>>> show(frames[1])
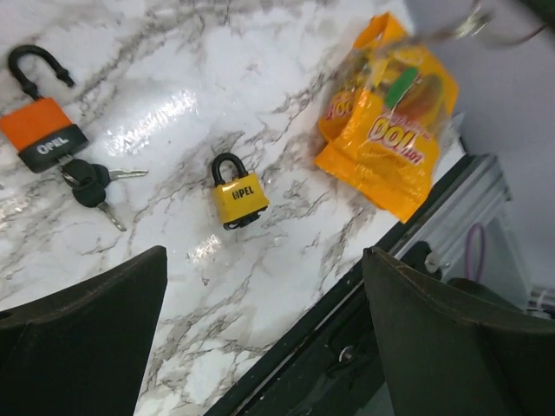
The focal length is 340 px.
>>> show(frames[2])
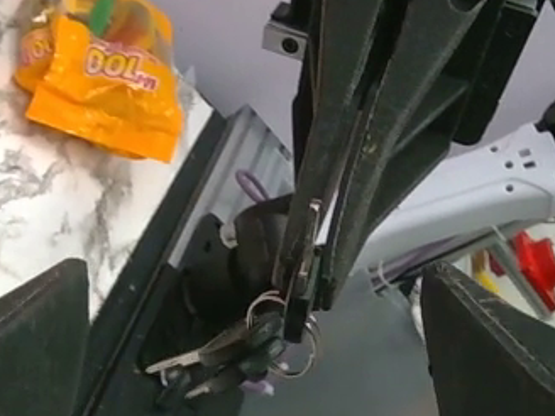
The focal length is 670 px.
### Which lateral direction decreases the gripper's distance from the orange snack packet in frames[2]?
left

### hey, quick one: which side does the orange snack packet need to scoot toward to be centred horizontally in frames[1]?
left

